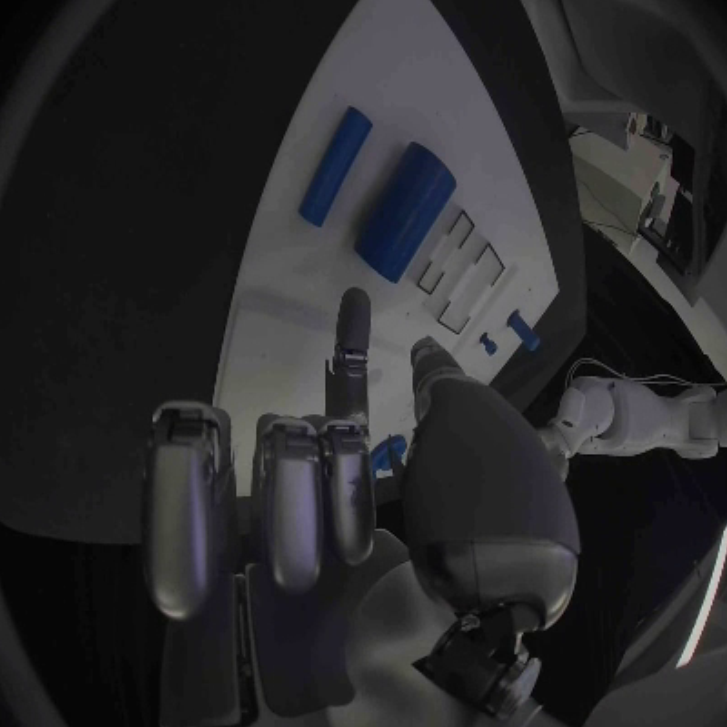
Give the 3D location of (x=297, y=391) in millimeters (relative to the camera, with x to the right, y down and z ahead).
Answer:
(-56, 19, 203)

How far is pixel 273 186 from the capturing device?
0.373 feet

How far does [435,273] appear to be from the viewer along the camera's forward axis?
0.592 feet

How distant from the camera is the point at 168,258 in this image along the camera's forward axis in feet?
0.360

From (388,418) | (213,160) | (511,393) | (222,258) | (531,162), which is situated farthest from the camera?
(511,393)

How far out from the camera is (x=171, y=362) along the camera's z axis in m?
0.143

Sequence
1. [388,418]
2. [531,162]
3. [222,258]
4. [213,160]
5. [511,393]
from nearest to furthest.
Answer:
[213,160] < [222,258] < [531,162] < [388,418] < [511,393]

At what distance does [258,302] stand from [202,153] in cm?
7.9

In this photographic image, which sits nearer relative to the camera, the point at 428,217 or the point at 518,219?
the point at 428,217

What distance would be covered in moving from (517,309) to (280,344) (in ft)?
0.882

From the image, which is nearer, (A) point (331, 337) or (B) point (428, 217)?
(B) point (428, 217)

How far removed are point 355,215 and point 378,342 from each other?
93 millimetres

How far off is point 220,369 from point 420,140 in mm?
183

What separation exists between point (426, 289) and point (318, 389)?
0.112 metres

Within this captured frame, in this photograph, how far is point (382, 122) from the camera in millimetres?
115

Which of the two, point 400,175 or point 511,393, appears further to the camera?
point 511,393

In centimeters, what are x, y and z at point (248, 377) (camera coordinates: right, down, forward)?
(-8.7, 0.7, 17.4)

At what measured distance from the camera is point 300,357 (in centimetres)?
18.5

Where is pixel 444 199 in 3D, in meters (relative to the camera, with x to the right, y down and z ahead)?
(0.044, -0.073, 0.121)

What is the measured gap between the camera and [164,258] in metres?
0.109

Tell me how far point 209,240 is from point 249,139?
0.160 ft

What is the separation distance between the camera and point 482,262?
183mm

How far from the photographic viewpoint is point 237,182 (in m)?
0.107
